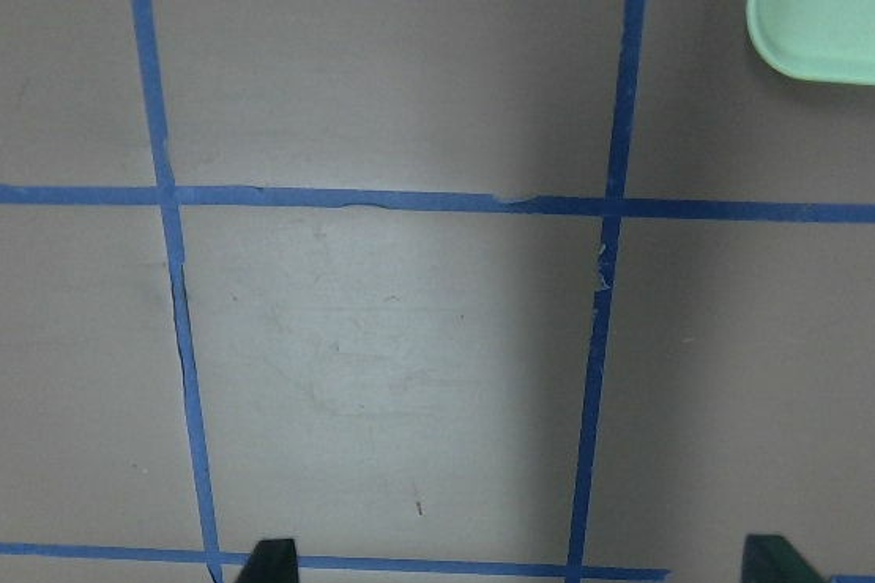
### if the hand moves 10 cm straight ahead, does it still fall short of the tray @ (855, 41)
yes

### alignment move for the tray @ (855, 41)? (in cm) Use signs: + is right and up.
+17.4, +15.7

